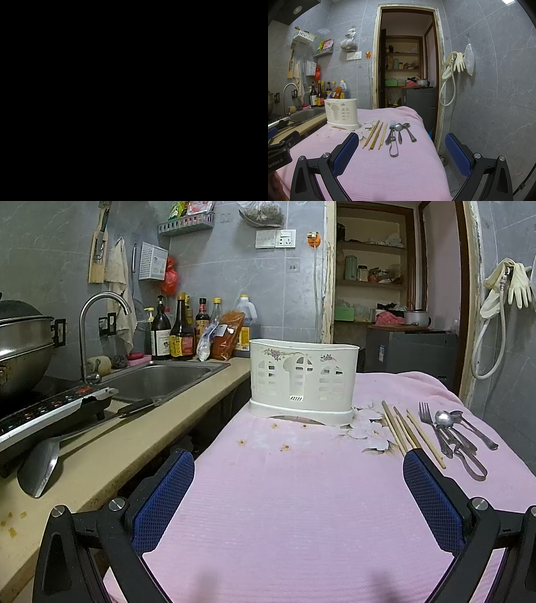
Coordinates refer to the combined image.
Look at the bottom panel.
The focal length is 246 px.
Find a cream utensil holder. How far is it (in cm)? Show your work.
Location: (302, 377)
Opposite edges: (251, 379), (354, 386)
Apparent span = sqrt((354 - 251)^2 + (386 - 379)^2) = 103 px
True span: about 17.9 cm
Distance from the camera = focal length * true span / apparent span = 246 * 17.9 / 103 = 42.8 cm
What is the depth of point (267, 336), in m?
1.032
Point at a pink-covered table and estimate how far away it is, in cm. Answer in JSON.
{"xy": [296, 511], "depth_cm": 21.4}
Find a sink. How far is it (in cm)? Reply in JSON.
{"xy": [155, 379], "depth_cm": 80.7}
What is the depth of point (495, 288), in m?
0.742
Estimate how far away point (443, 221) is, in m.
1.297
